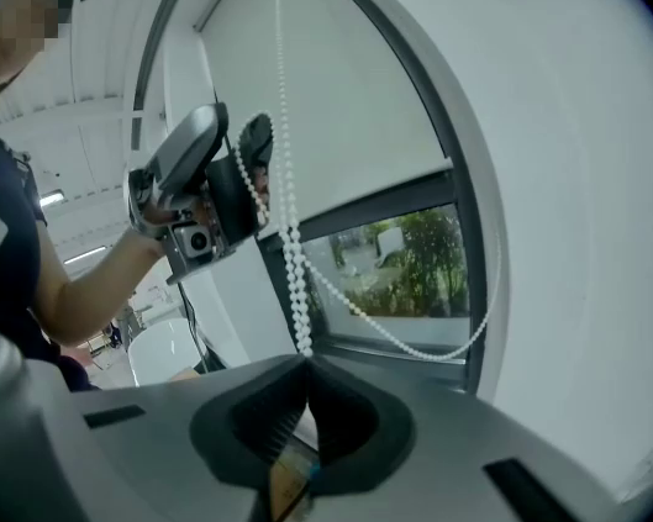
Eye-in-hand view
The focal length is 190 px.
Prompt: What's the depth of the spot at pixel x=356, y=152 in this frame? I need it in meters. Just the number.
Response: 0.43

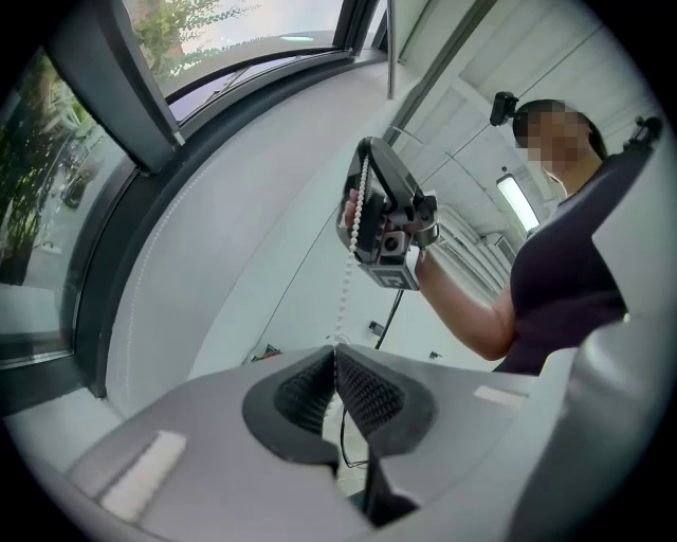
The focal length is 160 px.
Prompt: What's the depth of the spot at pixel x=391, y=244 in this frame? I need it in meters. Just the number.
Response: 0.18

